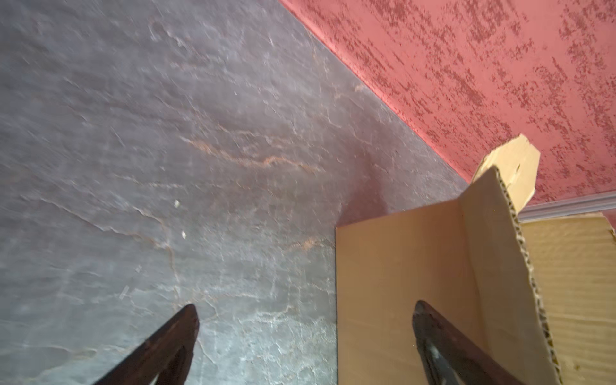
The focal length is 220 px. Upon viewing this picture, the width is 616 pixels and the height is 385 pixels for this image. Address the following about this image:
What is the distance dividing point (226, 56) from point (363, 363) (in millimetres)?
380

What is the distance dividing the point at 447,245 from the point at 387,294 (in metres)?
0.078

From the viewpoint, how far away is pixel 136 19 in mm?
235

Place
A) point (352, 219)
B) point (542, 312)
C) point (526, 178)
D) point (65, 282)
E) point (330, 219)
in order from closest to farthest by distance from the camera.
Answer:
point (542, 312) → point (65, 282) → point (526, 178) → point (330, 219) → point (352, 219)

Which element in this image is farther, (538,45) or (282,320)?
(538,45)

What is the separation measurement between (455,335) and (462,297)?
0.394 ft

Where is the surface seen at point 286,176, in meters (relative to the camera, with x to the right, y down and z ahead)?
(-0.025, -0.018, 0.290)

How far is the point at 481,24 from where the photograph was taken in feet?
1.165

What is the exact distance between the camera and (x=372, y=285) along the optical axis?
0.784 feet

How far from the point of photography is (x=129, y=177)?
0.640 feet

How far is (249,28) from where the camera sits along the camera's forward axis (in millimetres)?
322

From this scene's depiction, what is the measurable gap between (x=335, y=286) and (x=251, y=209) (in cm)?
14.7

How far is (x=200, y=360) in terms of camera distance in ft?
0.621

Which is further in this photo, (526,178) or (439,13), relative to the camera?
(439,13)

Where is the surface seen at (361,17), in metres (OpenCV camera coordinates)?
(0.102, -0.293, 0.392)

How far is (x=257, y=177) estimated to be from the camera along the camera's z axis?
26.6 centimetres

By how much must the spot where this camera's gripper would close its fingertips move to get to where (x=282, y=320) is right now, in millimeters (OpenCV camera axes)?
(-24, 82, 144)

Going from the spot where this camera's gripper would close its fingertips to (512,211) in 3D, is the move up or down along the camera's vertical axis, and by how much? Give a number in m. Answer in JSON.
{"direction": "up", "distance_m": 0.040}

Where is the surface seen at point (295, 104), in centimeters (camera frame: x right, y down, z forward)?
(-1.6, -12.4, 33.3)

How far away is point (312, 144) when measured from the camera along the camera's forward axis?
1.087ft

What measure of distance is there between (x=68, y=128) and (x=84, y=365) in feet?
0.565

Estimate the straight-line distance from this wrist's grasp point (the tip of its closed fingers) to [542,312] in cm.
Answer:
11.9

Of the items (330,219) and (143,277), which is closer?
(143,277)

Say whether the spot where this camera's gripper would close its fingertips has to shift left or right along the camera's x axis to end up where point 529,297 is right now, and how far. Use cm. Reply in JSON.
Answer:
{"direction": "right", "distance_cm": 11.6}

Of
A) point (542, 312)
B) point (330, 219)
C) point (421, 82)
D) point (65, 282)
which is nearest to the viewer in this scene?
point (542, 312)

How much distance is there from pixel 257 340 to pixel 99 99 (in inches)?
10.28

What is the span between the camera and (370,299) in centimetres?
23.7
